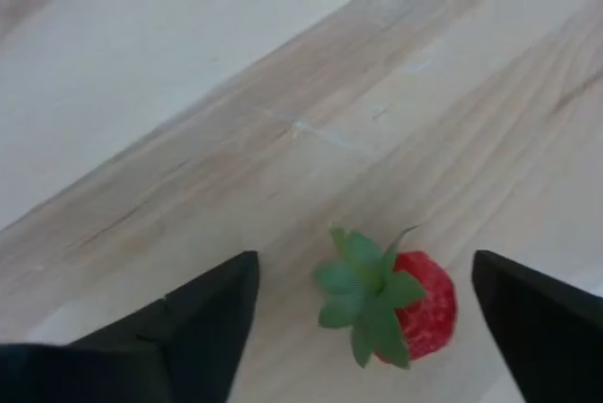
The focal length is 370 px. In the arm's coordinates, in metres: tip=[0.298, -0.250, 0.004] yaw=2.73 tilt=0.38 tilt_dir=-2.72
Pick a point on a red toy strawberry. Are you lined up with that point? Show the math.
Red toy strawberry: at (416, 318)
Where the gripper would land: (369, 270)
Gap right in the picture ≈ 0.009 m
Gap up in the picture ≈ -0.011 m
Picture right, in the arm's axes = (cos(yaw), sin(yaw)) = (cos(2.73), sin(2.73)) = (-0.916, 0.400)
Picture up, in the arm's axes = (-sin(yaw), cos(yaw)) = (-0.400, -0.916)
Move = gap right × picture right + gap up × picture up = 0.009 × (-0.916, 0.400) + (-0.011) × (-0.400, -0.916) = (-0.004, 0.014) m
Target = tip + move = (0.298, -0.250) + (-0.004, 0.014) = (0.294, -0.236) m
Length of the move = √((-0.004)² + 0.014²) = 0.015 m
Lined up (within 0.02 m)? 0.015 < 0.02, so yes
